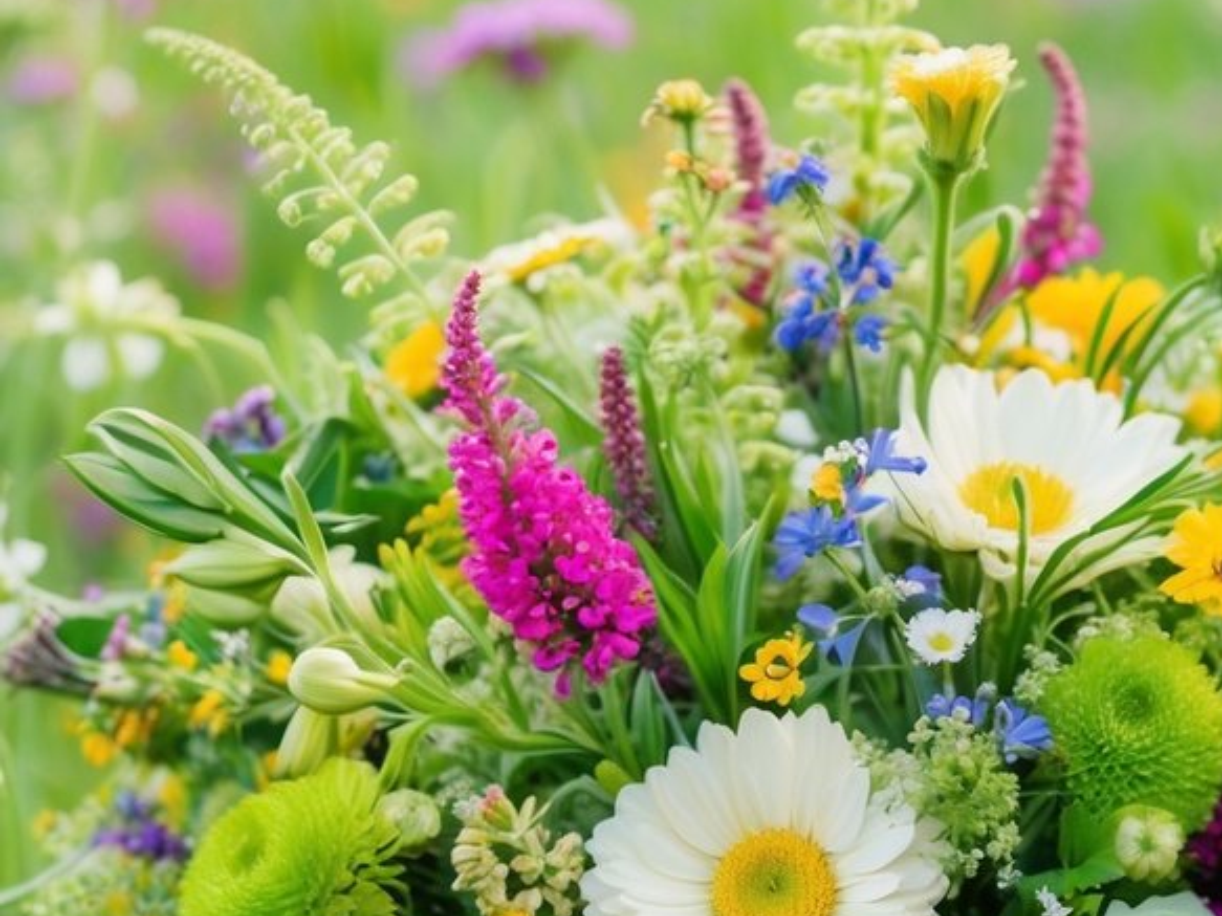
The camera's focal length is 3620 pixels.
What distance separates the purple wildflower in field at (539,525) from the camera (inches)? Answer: 29 inches from the camera.
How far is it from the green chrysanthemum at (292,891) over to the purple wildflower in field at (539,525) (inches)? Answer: Roughly 4 inches in a straight line.
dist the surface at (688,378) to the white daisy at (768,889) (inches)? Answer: 5 inches
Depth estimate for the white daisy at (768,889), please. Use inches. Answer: It's about 30 inches away.
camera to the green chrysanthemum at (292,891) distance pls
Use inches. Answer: Looks like 30 inches.
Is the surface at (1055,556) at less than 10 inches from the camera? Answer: no
